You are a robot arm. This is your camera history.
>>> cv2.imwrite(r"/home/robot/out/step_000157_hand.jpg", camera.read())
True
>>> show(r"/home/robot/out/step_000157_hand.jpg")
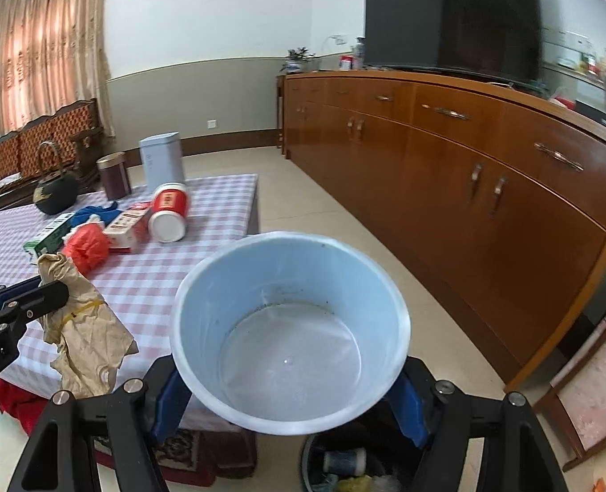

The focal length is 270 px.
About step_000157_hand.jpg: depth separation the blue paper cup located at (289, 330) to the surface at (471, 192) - 567 millimeters.
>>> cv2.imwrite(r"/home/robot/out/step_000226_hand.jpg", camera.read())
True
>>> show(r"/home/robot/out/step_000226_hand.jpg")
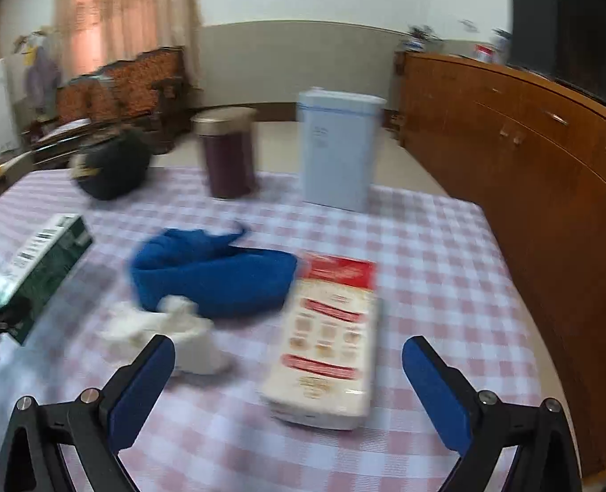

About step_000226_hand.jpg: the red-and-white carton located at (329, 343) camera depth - 137 millimeters.
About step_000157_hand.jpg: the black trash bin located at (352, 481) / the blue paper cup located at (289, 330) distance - 528 millimeters.
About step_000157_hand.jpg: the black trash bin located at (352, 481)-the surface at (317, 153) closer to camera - The black trash bin located at (352, 481).
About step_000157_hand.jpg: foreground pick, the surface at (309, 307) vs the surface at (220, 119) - The surface at (309, 307).
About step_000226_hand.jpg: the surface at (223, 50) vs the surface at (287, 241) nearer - The surface at (287, 241).
